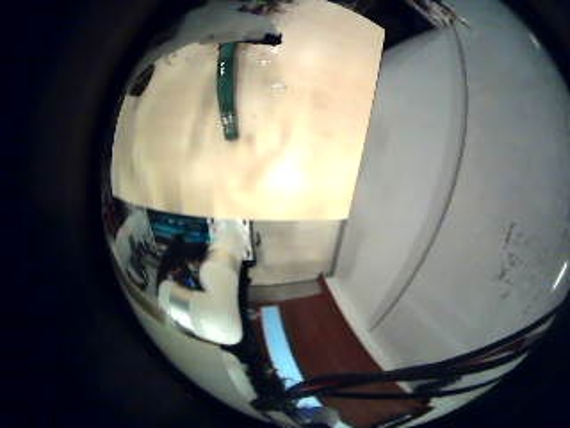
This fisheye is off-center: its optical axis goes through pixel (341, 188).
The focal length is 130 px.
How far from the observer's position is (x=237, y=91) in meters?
0.210

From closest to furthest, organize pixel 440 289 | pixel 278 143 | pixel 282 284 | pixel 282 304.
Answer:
pixel 278 143, pixel 440 289, pixel 282 304, pixel 282 284

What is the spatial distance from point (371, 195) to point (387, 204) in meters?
0.175

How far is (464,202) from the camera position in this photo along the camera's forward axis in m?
0.470

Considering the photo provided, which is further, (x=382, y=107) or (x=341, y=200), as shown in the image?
(x=382, y=107)

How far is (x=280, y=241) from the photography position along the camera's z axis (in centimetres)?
109.7

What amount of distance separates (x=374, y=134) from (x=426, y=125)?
44.1 centimetres

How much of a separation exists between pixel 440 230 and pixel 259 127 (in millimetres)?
826

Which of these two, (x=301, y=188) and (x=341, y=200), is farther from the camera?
(x=341, y=200)

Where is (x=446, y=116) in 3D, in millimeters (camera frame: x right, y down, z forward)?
(547, -378, 534)

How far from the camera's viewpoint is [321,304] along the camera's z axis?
1166 millimetres

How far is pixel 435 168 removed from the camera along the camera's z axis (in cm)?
60.5

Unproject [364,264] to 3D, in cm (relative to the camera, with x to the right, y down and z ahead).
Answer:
(18.4, 64.1, 102.2)

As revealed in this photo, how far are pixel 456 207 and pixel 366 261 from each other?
0.797 metres

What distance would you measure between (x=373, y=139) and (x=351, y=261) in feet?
3.644

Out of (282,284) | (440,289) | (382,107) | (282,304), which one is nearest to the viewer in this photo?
(440,289)

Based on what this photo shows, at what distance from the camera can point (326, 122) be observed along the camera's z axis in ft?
1.094

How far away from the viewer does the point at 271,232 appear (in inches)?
40.90

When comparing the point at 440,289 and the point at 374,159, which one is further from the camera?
the point at 374,159

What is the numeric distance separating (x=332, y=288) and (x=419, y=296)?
1033 mm

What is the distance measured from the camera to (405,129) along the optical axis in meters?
0.767

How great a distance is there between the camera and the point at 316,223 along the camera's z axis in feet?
3.958

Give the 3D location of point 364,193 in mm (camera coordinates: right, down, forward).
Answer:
(183, 41, 1101)
